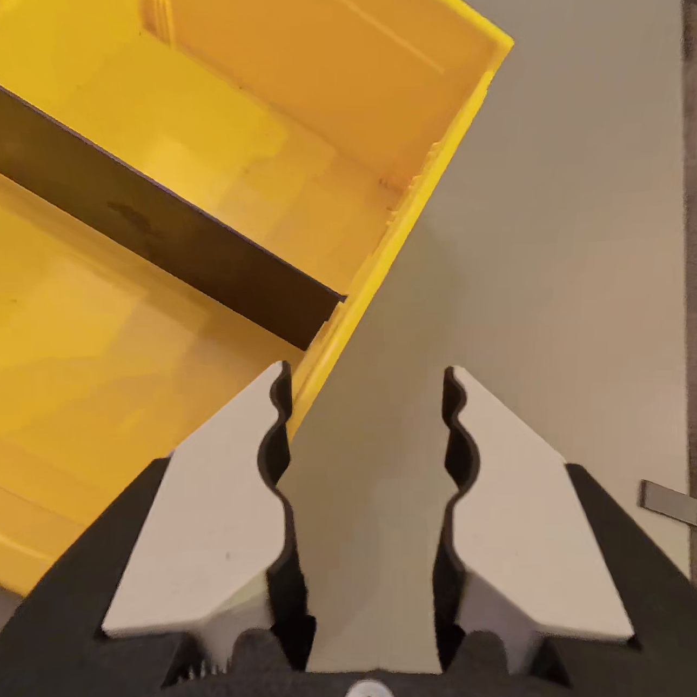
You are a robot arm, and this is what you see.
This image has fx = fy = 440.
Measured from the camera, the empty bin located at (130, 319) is 0.234 m away.
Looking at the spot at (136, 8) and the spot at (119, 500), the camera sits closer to the spot at (119, 500).
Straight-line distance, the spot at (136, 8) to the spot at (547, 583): 0.352 m.
